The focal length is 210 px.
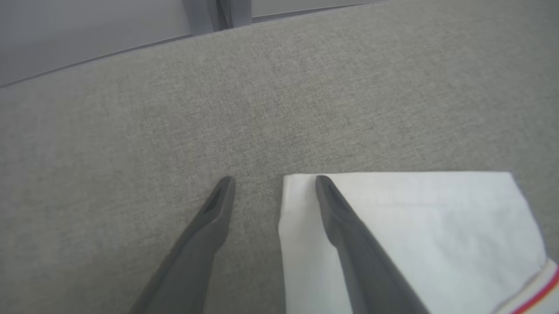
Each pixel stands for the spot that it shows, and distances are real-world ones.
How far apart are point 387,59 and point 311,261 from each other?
0.465ft

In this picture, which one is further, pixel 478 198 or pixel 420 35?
pixel 420 35

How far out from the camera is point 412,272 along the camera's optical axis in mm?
107

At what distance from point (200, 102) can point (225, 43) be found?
4.6 centimetres

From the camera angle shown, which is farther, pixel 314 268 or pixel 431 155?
pixel 431 155

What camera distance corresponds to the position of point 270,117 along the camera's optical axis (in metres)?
0.129

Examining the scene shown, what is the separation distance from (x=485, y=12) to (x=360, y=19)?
5.13 inches

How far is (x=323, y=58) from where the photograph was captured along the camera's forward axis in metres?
0.142

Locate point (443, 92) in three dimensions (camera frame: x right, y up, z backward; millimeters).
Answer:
(113, 52, -144)

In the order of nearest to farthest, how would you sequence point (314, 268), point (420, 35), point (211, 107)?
point (314, 268) → point (211, 107) → point (420, 35)

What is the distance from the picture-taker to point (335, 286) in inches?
4.03

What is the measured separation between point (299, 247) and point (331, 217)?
0.034m

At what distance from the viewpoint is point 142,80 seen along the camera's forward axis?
12.3 centimetres

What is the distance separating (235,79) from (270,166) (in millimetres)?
61

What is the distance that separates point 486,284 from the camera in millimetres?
108

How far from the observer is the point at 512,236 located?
11.7cm

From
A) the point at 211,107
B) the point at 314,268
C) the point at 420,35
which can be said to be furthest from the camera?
the point at 420,35

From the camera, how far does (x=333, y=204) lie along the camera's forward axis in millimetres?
86

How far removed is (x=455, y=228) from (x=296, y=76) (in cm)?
12.8

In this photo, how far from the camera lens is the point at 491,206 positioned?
0.120 meters

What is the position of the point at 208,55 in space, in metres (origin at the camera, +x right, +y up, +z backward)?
(-0.046, 0.072, -0.136)

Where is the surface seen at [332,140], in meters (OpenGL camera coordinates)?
(0.032, 0.016, -0.128)

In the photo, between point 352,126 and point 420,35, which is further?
point 420,35
